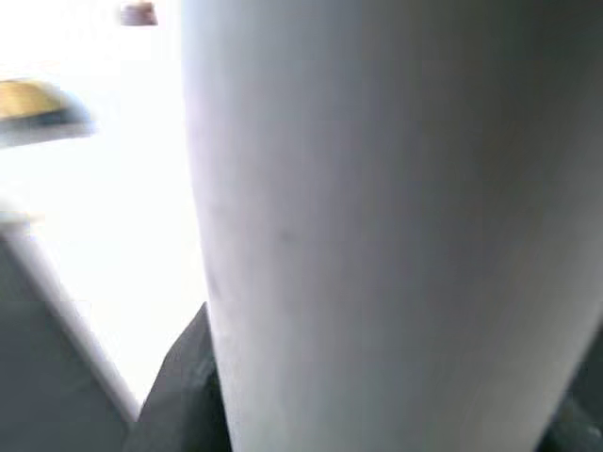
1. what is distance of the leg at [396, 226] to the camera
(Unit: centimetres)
4.3 centimeters
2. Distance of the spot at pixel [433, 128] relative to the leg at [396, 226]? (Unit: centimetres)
1.1 centimeters
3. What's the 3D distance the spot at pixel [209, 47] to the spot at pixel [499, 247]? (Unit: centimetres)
4.0 centimeters
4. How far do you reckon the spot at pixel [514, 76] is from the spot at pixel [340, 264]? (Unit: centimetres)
2.7 centimeters
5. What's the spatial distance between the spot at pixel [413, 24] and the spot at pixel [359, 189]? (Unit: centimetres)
1.7 centimeters
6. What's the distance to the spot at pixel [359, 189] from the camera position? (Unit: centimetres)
4.2 centimeters
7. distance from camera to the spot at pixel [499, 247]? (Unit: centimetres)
4.5 centimeters
